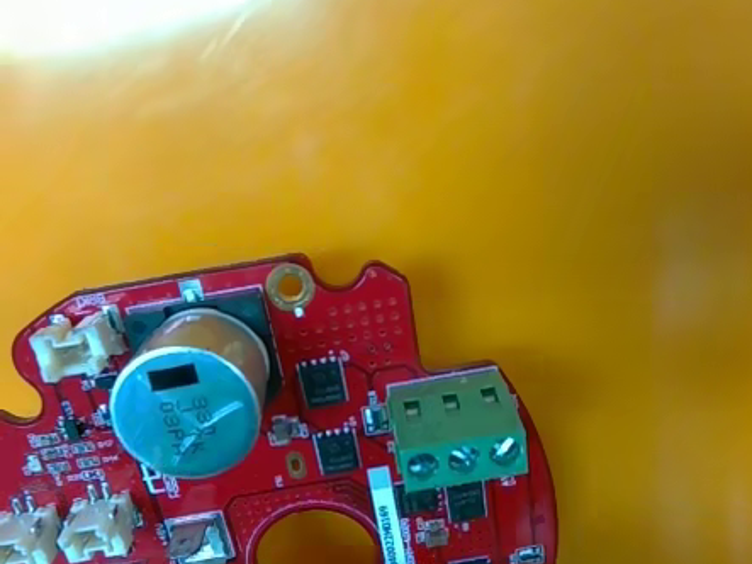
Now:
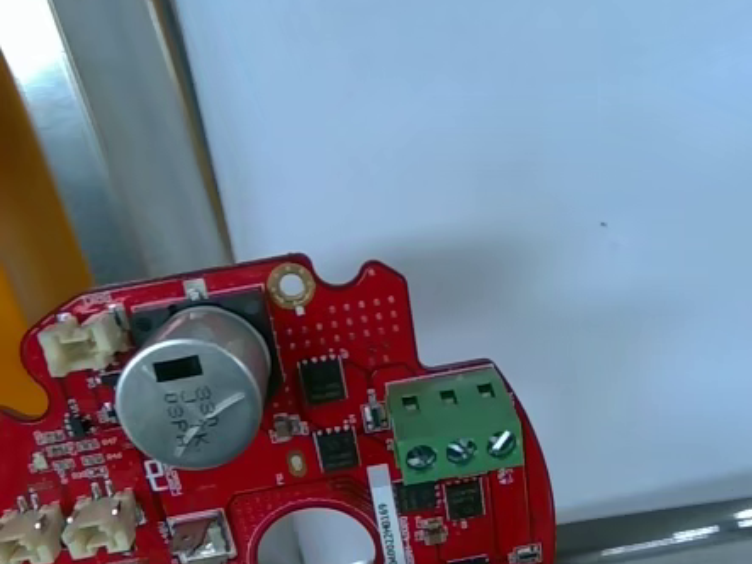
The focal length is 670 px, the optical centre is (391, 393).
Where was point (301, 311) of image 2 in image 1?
moved
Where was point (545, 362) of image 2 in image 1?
out of view
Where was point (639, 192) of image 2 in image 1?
out of view
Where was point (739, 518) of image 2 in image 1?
out of view
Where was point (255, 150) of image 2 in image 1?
out of view
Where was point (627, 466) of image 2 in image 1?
out of view
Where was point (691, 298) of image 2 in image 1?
out of view
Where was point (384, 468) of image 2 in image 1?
moved
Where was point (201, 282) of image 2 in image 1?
moved
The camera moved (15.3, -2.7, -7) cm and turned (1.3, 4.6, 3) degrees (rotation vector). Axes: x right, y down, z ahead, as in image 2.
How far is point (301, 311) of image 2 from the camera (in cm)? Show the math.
In image 1: it moved, so can't triangulate
Depth ≈ 9.7 cm
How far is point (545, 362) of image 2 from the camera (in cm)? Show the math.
In image 1: out of view, so can't triangulate
Depth ≈ 16.4 cm
